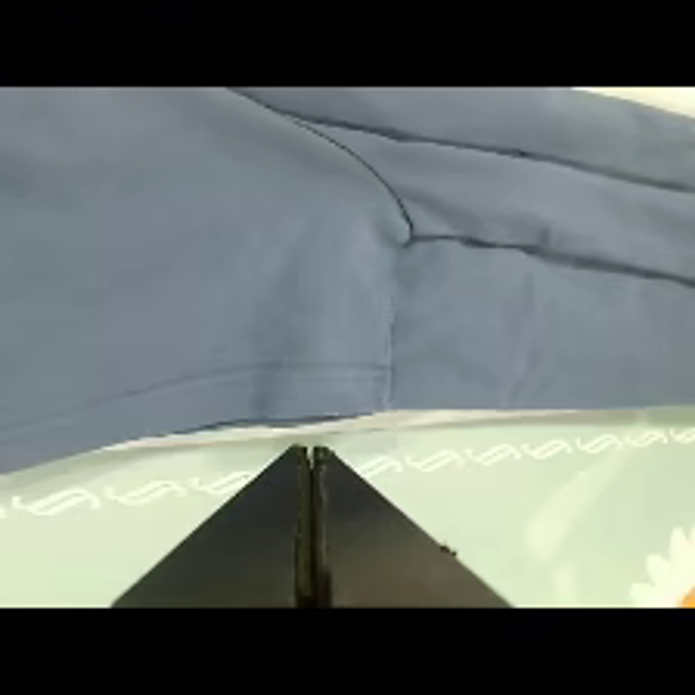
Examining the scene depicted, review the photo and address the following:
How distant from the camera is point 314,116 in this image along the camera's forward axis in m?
0.318

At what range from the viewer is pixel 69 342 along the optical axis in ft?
0.937

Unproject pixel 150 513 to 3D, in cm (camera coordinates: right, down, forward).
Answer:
(-7.1, 6.3, 30.4)

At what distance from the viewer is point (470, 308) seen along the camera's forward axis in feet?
1.176

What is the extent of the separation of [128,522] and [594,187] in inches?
10.98

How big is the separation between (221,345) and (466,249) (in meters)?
0.128

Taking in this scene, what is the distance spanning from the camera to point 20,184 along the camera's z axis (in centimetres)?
27.4

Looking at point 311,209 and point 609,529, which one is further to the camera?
point 609,529

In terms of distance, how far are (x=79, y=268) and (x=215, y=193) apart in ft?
0.204

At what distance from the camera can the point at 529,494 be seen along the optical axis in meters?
0.383

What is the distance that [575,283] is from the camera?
38.3 cm

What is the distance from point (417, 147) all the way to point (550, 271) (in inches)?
3.78

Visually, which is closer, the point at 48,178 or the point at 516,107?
the point at 48,178

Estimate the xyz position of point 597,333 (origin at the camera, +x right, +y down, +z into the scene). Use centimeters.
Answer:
(14.4, -1.4, 39.2)

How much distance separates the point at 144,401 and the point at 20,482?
5.5 centimetres

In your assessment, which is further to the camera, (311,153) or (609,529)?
(609,529)

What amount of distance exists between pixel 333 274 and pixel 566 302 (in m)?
0.132

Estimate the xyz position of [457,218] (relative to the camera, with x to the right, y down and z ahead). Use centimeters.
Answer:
(6.3, -6.6, 35.1)

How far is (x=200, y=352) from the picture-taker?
1.007ft

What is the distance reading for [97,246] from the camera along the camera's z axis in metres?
0.287

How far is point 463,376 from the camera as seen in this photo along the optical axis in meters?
0.360
